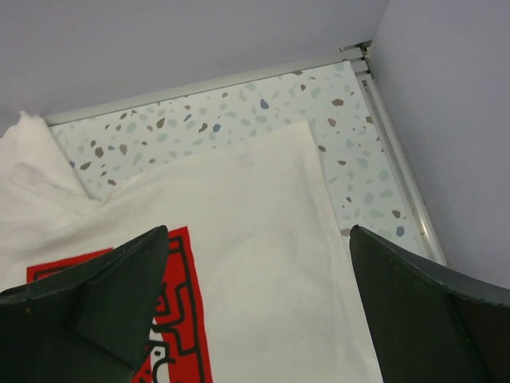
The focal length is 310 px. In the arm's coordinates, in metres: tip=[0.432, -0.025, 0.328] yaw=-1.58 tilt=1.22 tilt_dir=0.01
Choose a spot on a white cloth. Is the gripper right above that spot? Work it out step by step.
White cloth: at (285, 321)
Where the gripper would land: (271, 284)
Error right in the picture ≈ 0.019 m
Error up in the picture ≈ -0.049 m
Picture right, in the arm's axes = (cos(yaw), sin(yaw)) = (cos(-1.58), sin(-1.58)) = (-0.009, -1.000)
Picture up, in the arm's axes = (-sin(yaw), cos(yaw)) = (1.000, -0.009)
Move = error right * picture right + error up * picture up = 0.019 * (-0.009, -1.000) + (-0.049) * (1.000, -0.009) = (-0.049, -0.019) m
Target = tip + move = (0.432, -0.025) + (-0.049, -0.019) = (0.383, -0.044) m
Length of the move = sqrt((-0.049)^2 + (-0.019)^2) = 0.053 m
Lined up (within 0.02 m)? 0.053 >= 0.02, so no
